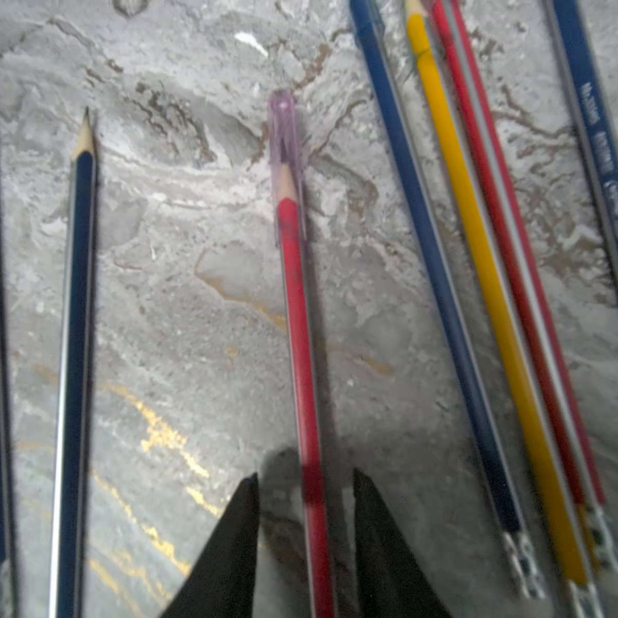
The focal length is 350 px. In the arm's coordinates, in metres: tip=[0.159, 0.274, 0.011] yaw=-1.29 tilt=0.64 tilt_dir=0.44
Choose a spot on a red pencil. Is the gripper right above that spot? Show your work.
Red pencil: at (300, 321)
Where the gripper would land: (311, 499)
Error right in the picture ~ -0.003 m
Error up in the picture ~ 0.046 m
Picture right, in the arm's axes = (cos(yaw), sin(yaw)) = (cos(-1.29), sin(-1.29)) = (0.277, -0.961)
Picture up, in the arm's axes = (-sin(yaw), cos(yaw)) = (0.961, 0.277)
Move = error right * picture right + error up * picture up = -0.003 * (0.277, -0.961) + 0.046 * (0.961, 0.277) = (0.043, 0.016) m
Target = tip + move = (0.159, 0.274) + (0.043, 0.016) = (0.202, 0.290) m
Distance to move = sqrt(0.043**2 + 0.016**2) = 0.046 m
Lined up (within 0.02 m)? 0.046 >= 0.02, so no
